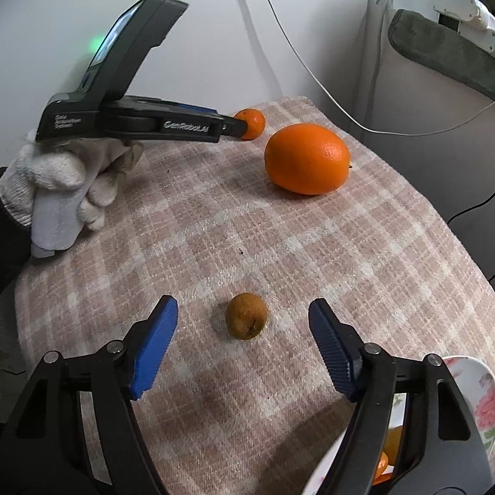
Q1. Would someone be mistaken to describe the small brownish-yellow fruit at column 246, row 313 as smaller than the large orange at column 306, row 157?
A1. no

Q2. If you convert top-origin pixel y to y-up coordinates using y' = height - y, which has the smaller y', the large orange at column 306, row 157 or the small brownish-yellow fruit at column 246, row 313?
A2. the small brownish-yellow fruit

